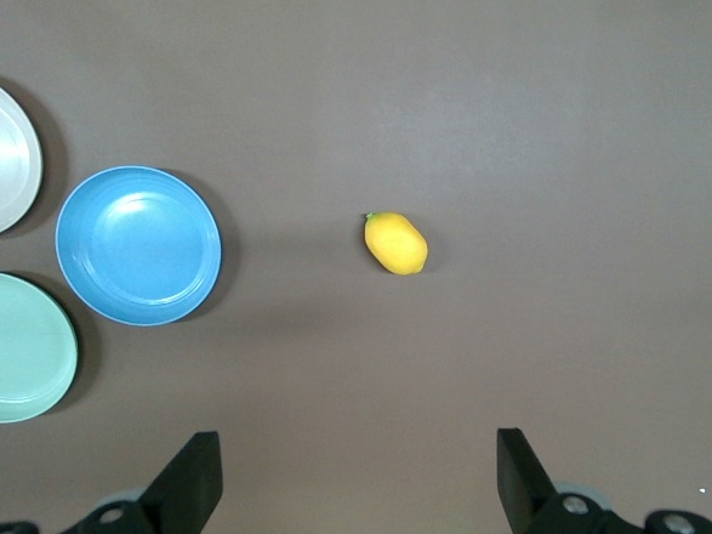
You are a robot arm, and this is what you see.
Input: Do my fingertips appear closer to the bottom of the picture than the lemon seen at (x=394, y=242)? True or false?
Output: True.
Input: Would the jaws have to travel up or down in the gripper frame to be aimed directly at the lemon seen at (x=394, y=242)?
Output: Up.
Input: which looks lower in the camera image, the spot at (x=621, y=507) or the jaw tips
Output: The spot at (x=621, y=507).
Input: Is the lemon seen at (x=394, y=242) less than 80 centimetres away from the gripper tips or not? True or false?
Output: True.
